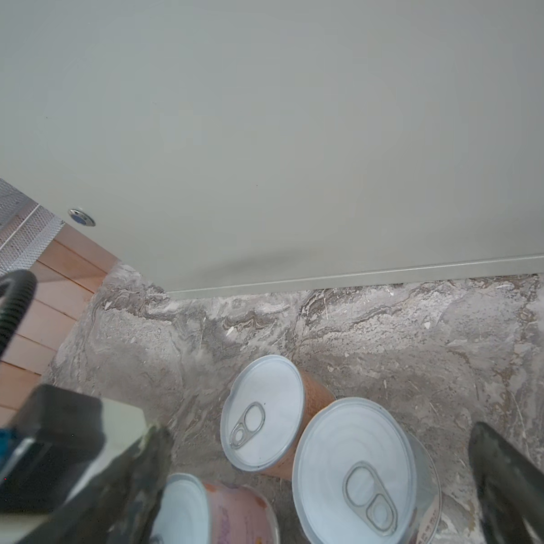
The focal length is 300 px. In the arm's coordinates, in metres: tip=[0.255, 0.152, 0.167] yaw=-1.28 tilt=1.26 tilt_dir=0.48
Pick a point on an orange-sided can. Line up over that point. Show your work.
Orange-sided can: at (266, 414)
Where the gripper would land: (405, 485)
Error right in the image ≈ -0.093 m
Error up in the image ≈ 0.048 m
Image right, in the arm's axes = (cos(yaw), sin(yaw)) = (cos(-1.28), sin(-1.28)) = (0.287, -0.958)
Image up, in the arm's axes = (-sin(yaw), cos(yaw)) = (0.958, 0.287)
Move = error right × image right + error up × image up = -0.093 × (0.287, -0.958) + 0.048 × (0.958, 0.287) = (0.019, 0.103) m
New position = tip + move = (0.255, 0.152) + (0.019, 0.103) = (0.274, 0.255) m
Distance to move = √(0.019² + 0.103²) = 0.105 m
Already lined up (within 0.02 m)? 0.105 ≥ 0.02, so no
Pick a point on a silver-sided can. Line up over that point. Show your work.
Silver-sided can: at (355, 470)
Where the gripper would land: (405, 485)
Error right in the image ≈ -0.028 m
Error up in the image ≈ 0.008 m
Image right, in the arm's axes = (cos(yaw), sin(yaw)) = (cos(-1.28), sin(-1.28)) = (0.287, -0.958)
Image up, in the arm's axes = (-sin(yaw), cos(yaw)) = (0.958, 0.287)
Move = error right × image right + error up × image up = -0.028 × (0.287, -0.958) + 0.008 × (0.958, 0.287) = (0.000, 0.029) m
New position = tip + move = (0.255, 0.152) + (0.000, 0.029) = (0.255, 0.181) m
Distance to move = √(0.000² + 0.029²) = 0.029 m
Already lined up (within 0.02 m)? 0.029 ≥ 0.02, so no
